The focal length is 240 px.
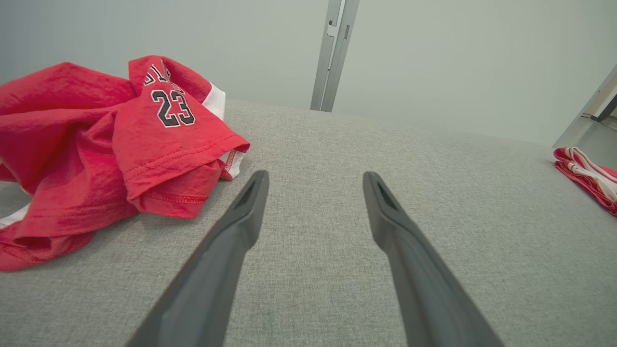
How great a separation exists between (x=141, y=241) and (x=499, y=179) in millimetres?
441

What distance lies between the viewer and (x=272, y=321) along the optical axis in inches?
6.05

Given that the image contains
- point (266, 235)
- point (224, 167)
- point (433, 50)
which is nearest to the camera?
point (266, 235)

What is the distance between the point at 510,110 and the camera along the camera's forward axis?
812 mm

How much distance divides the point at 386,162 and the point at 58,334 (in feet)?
1.10

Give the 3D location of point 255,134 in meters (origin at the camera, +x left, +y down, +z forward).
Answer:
(0.073, -0.043, 0.322)

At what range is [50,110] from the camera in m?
0.15

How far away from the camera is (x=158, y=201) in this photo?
175 millimetres

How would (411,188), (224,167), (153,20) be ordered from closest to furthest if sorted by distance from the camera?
(224,167) → (411,188) → (153,20)

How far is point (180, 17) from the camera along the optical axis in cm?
58.7

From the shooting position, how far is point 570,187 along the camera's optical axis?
0.37 meters

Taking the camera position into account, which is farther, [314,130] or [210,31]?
[210,31]

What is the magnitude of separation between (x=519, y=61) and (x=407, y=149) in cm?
69.4

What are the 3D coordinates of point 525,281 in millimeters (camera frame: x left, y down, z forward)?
(-201, 107, 207)

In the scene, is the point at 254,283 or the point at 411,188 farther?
the point at 411,188

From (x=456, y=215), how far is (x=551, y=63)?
0.87 m

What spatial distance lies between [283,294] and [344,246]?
6.6 cm

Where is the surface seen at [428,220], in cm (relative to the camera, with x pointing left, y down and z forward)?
(-12.5, 5.7, 24.3)

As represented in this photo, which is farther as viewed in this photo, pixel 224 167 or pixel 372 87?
pixel 372 87

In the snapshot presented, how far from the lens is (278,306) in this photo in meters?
0.16

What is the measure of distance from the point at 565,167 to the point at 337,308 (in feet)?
1.76

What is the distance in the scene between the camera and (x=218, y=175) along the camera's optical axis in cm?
21.2

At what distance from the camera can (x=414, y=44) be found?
665 millimetres
